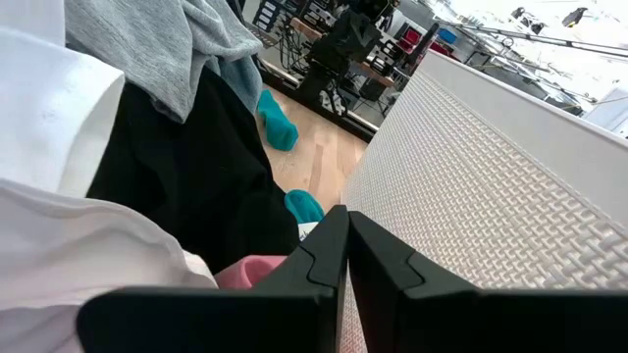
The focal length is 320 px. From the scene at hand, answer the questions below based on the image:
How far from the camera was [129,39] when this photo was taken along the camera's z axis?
6.15 inches

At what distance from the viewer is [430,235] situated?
213 millimetres

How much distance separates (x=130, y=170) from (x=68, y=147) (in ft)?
0.17

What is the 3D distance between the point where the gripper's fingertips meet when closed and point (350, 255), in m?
0.01

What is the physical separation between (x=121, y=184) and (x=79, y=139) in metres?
0.05

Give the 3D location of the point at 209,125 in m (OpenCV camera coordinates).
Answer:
(-0.066, -0.034, 0.203)

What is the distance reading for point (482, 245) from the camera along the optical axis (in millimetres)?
166

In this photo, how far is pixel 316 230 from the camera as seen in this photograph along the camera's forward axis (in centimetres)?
8.6

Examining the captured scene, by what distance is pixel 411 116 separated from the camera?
328 mm

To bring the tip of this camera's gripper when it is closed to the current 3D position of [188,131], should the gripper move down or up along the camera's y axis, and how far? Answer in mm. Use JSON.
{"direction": "up", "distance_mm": 46}

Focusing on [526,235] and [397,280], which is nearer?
[397,280]

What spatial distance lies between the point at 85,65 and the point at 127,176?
54 millimetres

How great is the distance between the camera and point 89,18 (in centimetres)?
14.5

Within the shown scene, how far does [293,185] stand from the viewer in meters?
0.42

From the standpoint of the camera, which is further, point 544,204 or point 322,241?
point 544,204

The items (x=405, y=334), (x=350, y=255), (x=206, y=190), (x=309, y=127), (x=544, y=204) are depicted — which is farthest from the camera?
(x=309, y=127)

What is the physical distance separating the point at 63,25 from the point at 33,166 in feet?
0.20

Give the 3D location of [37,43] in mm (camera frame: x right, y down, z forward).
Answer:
(-104, -51, 119)

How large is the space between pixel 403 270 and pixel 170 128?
16.0cm

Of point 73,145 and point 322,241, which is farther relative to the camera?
point 73,145

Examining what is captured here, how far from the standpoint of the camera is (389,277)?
6.6 centimetres

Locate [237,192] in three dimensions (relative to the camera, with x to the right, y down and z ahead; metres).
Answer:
(-0.050, 0.010, 0.214)

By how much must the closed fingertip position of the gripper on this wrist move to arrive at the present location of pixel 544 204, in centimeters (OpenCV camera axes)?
(9.2, -0.7, 3.1)

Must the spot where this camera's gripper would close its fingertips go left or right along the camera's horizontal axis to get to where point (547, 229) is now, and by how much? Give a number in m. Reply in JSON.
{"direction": "right", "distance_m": 0.090}

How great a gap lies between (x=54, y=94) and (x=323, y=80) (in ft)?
2.03

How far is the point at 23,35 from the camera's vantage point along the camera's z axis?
0.384ft

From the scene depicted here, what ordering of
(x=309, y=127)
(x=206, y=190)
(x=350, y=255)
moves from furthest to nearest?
1. (x=309, y=127)
2. (x=206, y=190)
3. (x=350, y=255)
